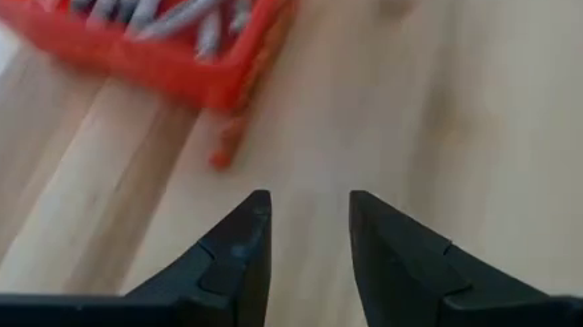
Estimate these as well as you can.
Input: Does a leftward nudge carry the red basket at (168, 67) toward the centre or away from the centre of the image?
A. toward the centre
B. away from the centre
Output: B. away from the centre
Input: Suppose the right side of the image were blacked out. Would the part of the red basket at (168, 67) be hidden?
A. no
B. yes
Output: A. no
